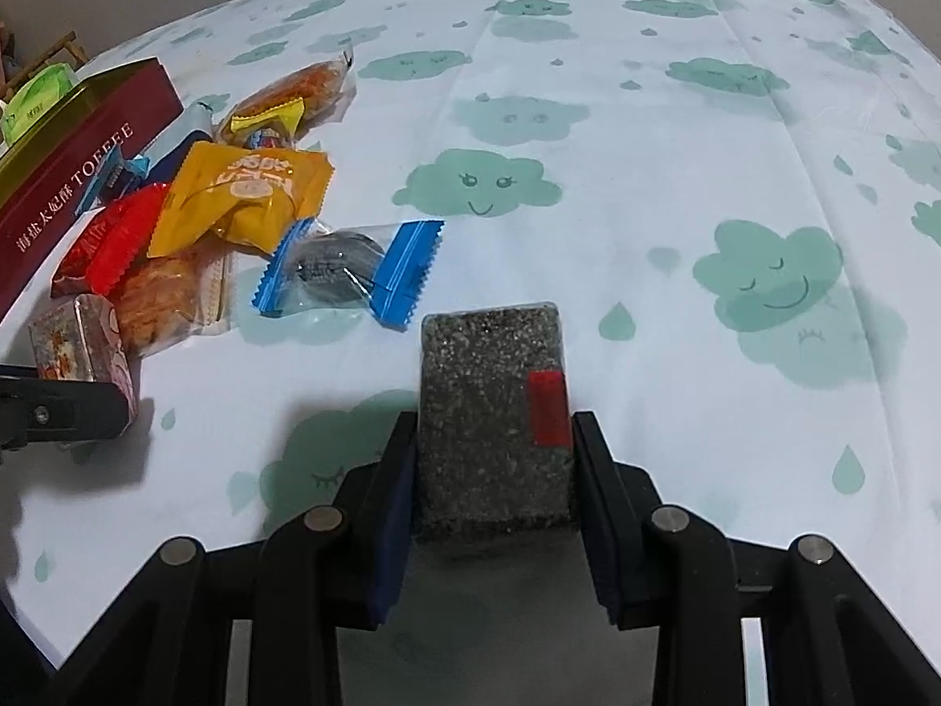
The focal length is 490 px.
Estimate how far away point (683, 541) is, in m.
0.069
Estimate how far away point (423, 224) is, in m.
0.169
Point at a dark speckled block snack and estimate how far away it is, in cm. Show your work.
Pixel: (496, 466)
Opposite edges: (419, 426), (568, 419)
Apparent size = √((568 − 419)² + (426 − 419)²) = 149 px
Actual size ≈ 3.3 cm
Distance = focal length × actual size / apparent size = 490 × 3.3 / 149 = 10.9 cm
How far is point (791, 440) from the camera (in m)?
0.117
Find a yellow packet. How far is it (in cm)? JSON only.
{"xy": [233, 193], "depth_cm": 17.1}
